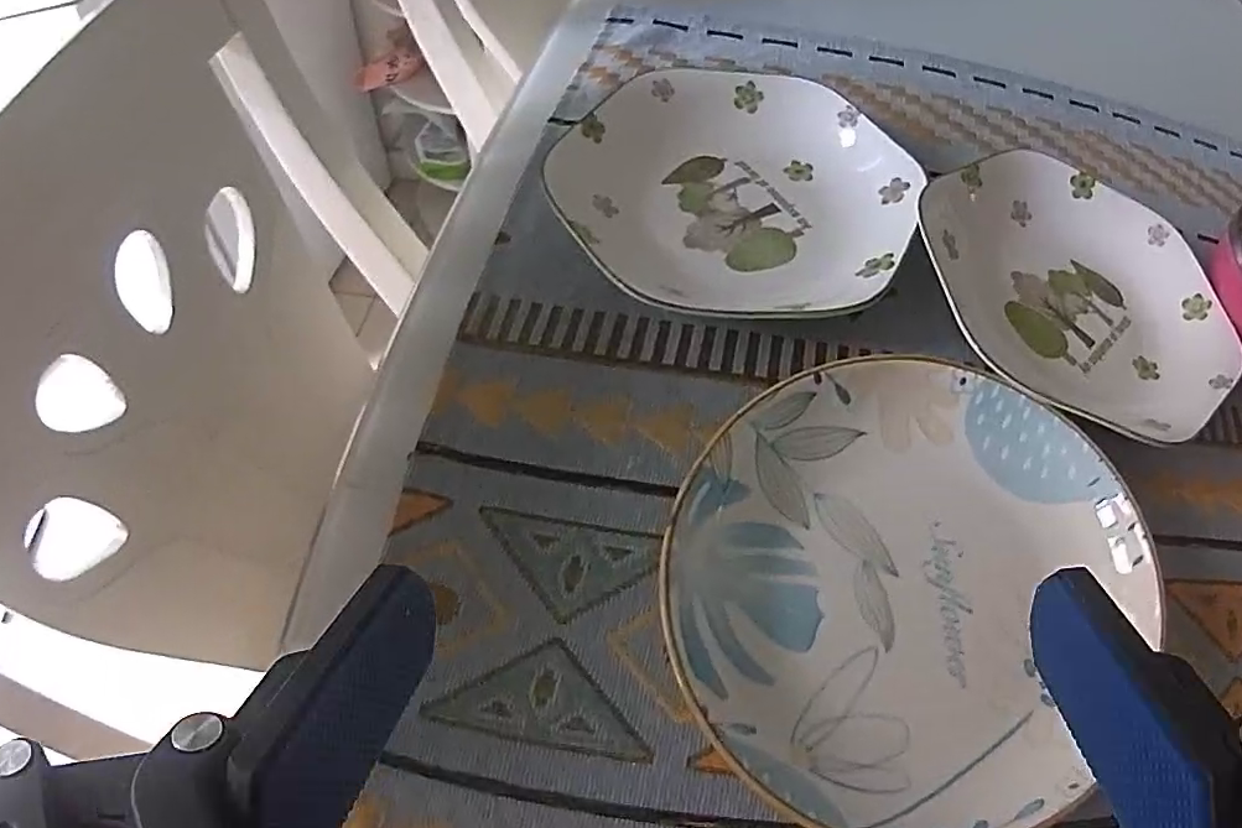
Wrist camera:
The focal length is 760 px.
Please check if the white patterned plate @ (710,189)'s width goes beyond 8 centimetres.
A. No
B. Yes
B
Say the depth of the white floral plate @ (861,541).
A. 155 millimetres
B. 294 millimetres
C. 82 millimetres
B
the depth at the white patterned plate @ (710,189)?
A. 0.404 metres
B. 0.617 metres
A
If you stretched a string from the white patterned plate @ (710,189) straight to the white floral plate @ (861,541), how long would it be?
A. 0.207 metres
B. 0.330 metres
A
